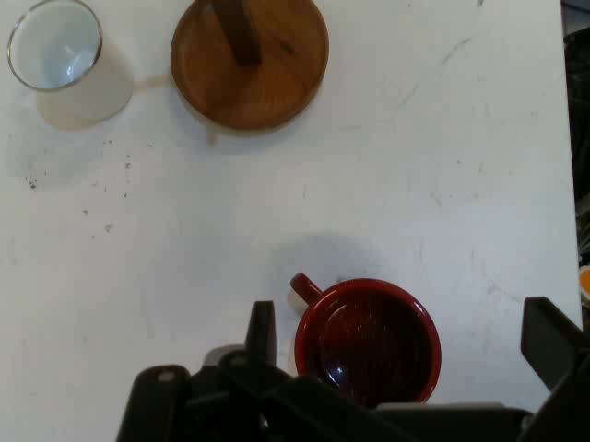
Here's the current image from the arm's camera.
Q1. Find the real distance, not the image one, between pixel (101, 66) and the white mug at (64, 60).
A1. Somewhere around 8.0 centimetres.

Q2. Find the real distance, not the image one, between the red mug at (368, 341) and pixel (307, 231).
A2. Somewhere around 10.9 centimetres.

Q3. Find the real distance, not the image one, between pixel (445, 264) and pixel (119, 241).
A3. Somewhere around 29.5 centimetres.

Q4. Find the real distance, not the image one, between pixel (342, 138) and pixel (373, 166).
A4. Somewhere around 3.9 centimetres.

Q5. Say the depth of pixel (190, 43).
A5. 53.5 centimetres from the camera.

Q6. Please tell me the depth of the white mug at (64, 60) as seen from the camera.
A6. That's 53.9 centimetres.

